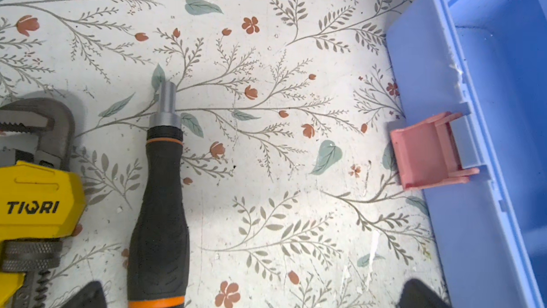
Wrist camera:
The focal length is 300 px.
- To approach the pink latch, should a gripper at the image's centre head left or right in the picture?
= right
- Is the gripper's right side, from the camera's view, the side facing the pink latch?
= yes
